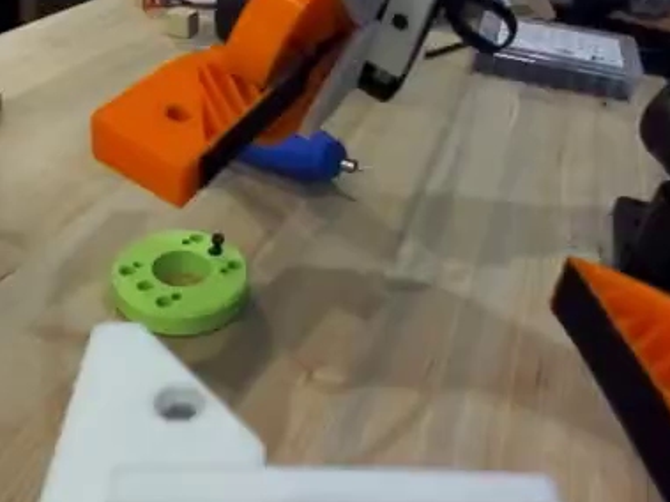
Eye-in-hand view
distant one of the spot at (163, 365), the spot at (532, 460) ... spot at (532, 460)
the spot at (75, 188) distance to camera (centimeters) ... 49.8
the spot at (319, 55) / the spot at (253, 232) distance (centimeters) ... 24.4
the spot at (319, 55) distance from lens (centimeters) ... 25.6
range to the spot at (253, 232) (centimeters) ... 48.5
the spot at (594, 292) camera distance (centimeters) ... 18.0
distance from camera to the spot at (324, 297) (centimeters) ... 43.7
